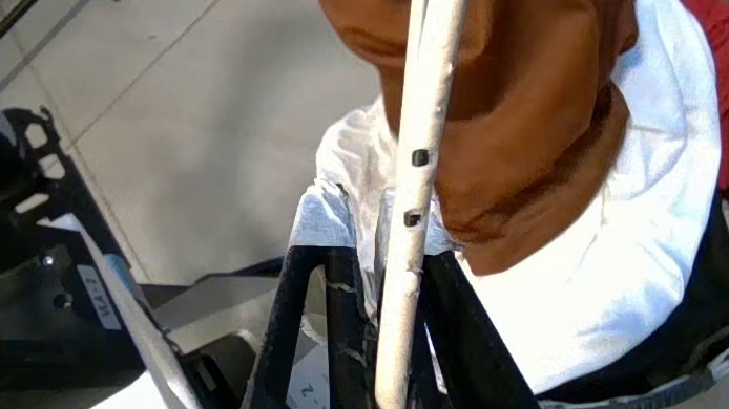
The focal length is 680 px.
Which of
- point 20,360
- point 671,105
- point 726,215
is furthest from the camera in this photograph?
point 726,215

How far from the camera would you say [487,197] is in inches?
18.89

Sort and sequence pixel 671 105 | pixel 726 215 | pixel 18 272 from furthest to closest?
pixel 726 215
pixel 671 105
pixel 18 272

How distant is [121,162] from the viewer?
3.944 feet

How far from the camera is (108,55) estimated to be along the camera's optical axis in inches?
50.89

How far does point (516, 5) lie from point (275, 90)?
76.4 centimetres

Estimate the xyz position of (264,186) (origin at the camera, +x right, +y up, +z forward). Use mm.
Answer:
(-160, 29, 1072)

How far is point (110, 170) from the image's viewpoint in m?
1.206

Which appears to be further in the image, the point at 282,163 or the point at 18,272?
the point at 282,163

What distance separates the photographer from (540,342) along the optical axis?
0.521 meters

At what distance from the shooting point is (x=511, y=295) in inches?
21.39

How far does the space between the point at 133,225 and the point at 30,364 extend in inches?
36.96

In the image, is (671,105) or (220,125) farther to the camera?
(220,125)

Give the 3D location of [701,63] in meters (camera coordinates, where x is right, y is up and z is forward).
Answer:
(0.238, 0.100, 0.509)

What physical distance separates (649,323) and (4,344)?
420 millimetres

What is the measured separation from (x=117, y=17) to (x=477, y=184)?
1067 millimetres

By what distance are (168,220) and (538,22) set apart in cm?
84.8

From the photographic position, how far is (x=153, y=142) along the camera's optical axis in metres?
1.185

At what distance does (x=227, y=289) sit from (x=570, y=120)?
0.447 metres

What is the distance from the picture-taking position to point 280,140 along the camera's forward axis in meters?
1.088

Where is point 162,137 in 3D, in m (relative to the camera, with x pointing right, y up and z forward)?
(-0.357, 0.118, 1.182)

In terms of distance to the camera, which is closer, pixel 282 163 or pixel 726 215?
pixel 726 215

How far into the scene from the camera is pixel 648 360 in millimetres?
500
